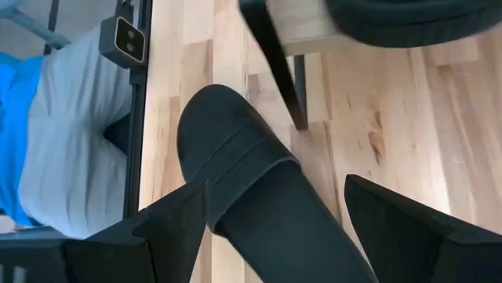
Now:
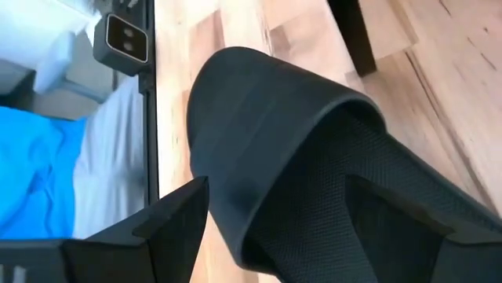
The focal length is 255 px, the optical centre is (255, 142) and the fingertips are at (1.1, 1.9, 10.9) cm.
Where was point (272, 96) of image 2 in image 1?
[247, 143]
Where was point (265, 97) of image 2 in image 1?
[243, 141]
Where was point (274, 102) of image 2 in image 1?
[248, 148]
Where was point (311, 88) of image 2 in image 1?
[270, 147]
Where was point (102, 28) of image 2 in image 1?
[112, 29]
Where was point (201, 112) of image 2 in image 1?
[191, 137]
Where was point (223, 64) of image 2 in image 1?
[212, 99]
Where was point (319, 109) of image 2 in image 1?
[271, 163]
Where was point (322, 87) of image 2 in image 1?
[276, 149]
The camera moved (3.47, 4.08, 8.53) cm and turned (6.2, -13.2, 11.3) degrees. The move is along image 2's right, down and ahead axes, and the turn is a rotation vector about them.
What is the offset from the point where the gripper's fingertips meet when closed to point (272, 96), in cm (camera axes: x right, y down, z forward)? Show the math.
In image 1: (247, 143)
Lens distortion: small
Corrected for the turn = (247, 143) rotated by (-6.2, 13.2, -11.3) degrees = (309, 167)
Shift in y = 167 - 96 = 71 px
Pixels from centre = 167 - 142 = 25 px
Depth = (focal length × move down - pixels from centre × move ahead) / shift = (255 × 4.08 - 25 × 8.53) / 71 = (1040.4 - 213.25) / 71 = 827.15 / 71 = 11.7 cm
Right of the camera = (x - centre x) × depth / focal length = (272 - 255) × 11.7 / 255 = 0.8 cm
Down from the camera = (y - centre y) × depth / focal length = (96 - 142) × 11.7 / 255 = -2.1 cm
Offset = (right, down, depth) - fingertips = (0.8, -2.1, 11.7) - (1.1, 1.9, 10.9) = (-0.3, -4.0, 0.8) cm
Between the fingers? no
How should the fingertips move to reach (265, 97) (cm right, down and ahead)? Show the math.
In image 1: (243, 141)
Lens distortion: small
Corrected for the turn = (243, 141) rotated by (-6.2, 13.2, -11.3) degrees = (305, 165)
Shift in y = 165 - 97 = 68 px
Pixels from centre = 165 - 142 = 23 px
Depth = (focal length × move down - pixels from centre × move ahead) / shift = (255 × 4.08 - 23 × 8.53) / 68 = (1040.4 - 196.19) / 68 = 844.21 / 68 = 12.4 cm
Right of the camera = (x - centre x) × depth / focal length = (265 - 255) × 12.4 / 255 = 0.5 cm
Down from the camera = (y - centre y) × depth / focal length = (97 - 142) × 12.4 / 255 = -2.2 cm
Offset = (right, down, depth) - fingertips = (0.5, -2.2, 12.4) - (1.1, 1.9, 10.9) = (-0.6, -4.1, 1.5) cm
Between the fingers? no
